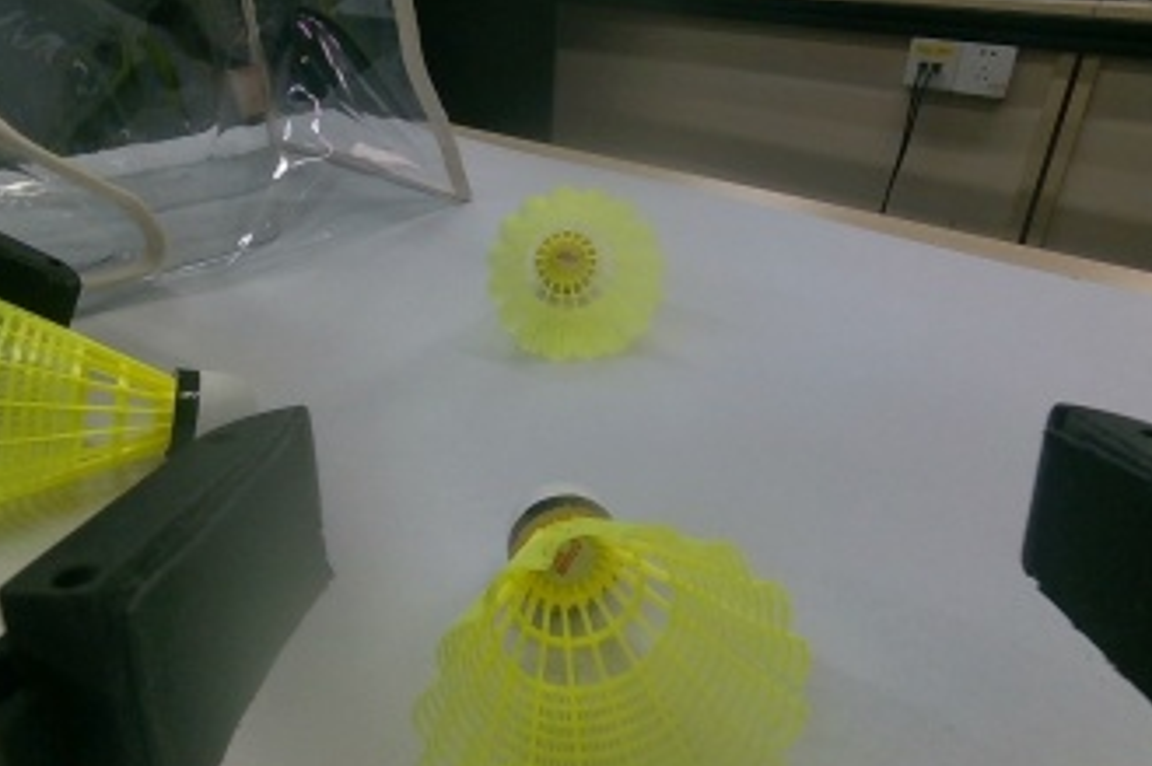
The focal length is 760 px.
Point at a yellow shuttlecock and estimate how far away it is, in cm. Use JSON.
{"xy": [576, 260], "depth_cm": 28.8}
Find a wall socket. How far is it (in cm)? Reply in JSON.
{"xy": [975, 64], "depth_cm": 124.1}
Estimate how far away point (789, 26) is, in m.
1.40
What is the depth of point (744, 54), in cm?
146.5
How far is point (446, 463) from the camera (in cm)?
23.1
